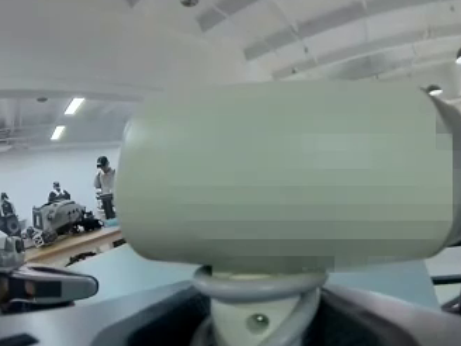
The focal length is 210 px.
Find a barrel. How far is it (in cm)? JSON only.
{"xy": [293, 170], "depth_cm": 6.0}
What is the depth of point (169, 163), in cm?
6.1
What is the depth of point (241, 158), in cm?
6.1
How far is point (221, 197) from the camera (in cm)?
6.1
